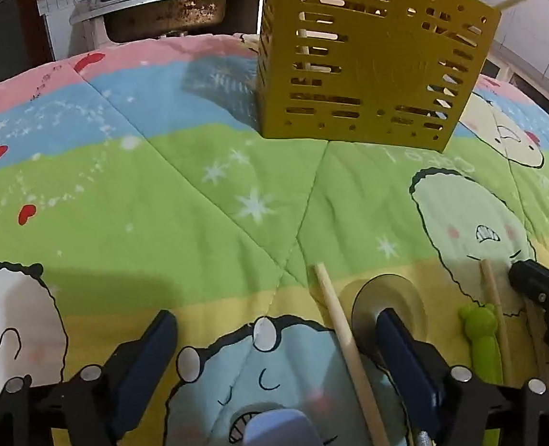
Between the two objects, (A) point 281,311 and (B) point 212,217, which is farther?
(B) point 212,217

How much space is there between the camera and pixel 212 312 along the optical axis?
117mm

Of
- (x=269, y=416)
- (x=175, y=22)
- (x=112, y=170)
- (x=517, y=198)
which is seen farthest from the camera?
(x=175, y=22)

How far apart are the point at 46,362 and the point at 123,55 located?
29.8 cm

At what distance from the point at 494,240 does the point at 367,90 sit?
12.8cm

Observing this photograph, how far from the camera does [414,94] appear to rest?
0.172m

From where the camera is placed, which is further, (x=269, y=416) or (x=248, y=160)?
(x=248, y=160)

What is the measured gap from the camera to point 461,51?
14.3 centimetres

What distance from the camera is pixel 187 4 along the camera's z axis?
0.741m

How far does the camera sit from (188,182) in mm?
156

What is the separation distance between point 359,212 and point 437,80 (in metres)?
0.113

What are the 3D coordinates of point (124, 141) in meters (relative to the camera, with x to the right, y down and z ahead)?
(-0.098, -0.054, 0.171)

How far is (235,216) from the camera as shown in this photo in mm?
146

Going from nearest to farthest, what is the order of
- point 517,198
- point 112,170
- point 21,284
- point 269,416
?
point 269,416
point 21,284
point 112,170
point 517,198

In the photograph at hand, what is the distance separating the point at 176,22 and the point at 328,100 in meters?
0.922

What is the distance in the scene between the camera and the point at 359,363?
0.344 ft

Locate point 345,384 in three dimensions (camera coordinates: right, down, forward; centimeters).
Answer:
(2.8, 6.3, 10.2)

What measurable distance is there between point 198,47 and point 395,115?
211mm

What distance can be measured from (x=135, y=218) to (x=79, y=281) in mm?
43

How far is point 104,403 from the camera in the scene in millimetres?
59

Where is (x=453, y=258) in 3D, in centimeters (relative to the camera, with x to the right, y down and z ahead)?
(9.9, 1.8, 14.2)

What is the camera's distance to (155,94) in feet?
0.675
